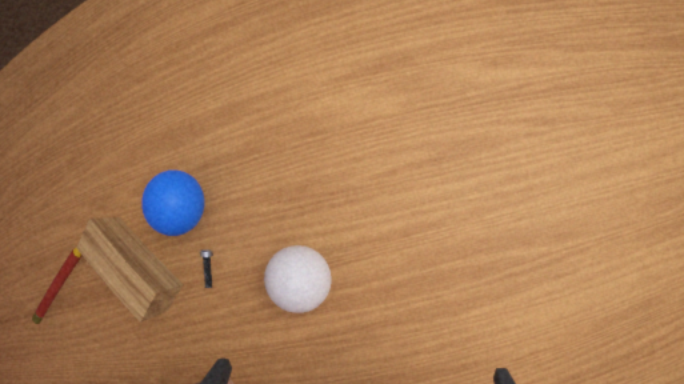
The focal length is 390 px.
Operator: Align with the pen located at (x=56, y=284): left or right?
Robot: Left, I think.
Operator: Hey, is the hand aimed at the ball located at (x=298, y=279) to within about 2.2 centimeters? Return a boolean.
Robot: false
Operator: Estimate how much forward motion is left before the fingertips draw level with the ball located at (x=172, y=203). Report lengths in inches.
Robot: I'd say 3.6 inches.
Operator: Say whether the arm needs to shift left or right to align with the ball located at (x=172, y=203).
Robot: From what I can see, left.
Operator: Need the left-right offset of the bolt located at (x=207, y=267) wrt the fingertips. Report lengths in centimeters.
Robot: 11.2 centimeters to the left, more or less.
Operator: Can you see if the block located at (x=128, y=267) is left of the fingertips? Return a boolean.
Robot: true
